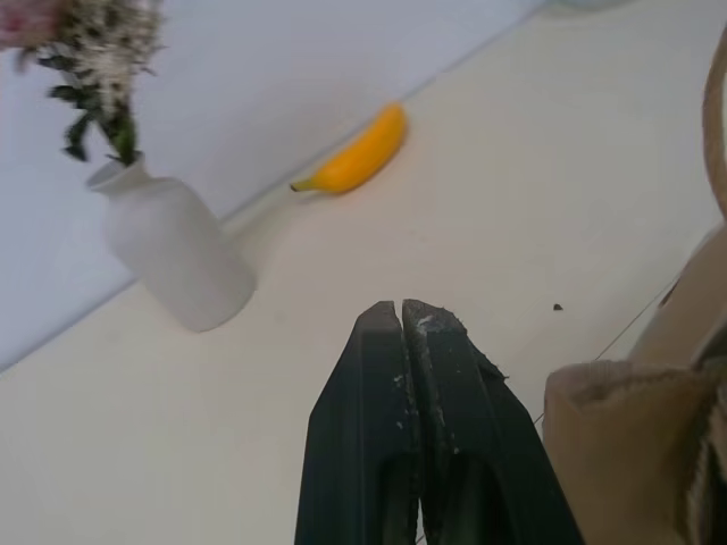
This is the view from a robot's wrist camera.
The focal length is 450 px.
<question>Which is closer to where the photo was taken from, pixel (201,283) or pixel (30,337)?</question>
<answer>Pixel (201,283) is in front.</answer>
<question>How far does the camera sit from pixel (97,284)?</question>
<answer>About 49.6 cm from the camera.</answer>
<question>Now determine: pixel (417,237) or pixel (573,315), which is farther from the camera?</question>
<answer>It would be pixel (417,237).</answer>
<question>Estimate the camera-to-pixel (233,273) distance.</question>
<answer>Estimated at 39.7 cm.</answer>
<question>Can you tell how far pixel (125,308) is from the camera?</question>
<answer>Roughly 47.7 cm from the viewpoint.</answer>
